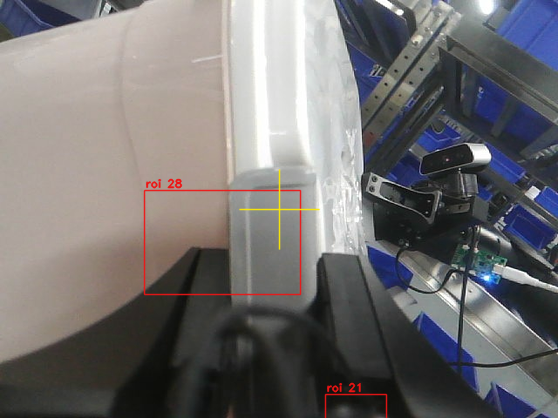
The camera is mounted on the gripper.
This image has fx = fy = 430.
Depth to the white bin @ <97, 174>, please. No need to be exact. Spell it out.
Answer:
fourteen centimetres
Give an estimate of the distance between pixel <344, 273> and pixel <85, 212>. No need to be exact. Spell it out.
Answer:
nine centimetres
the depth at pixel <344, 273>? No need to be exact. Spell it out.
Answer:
ten centimetres
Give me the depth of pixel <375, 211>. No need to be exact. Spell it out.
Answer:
forty-four centimetres
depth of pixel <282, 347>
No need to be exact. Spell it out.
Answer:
nine centimetres
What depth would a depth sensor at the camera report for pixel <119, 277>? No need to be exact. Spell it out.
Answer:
thirteen centimetres
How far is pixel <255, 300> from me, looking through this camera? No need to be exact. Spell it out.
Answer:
nine centimetres
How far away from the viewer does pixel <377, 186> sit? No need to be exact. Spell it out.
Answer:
forty-two centimetres
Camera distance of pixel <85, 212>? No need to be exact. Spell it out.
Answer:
fourteen centimetres
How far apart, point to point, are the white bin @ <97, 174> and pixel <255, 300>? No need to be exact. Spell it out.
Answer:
eight centimetres
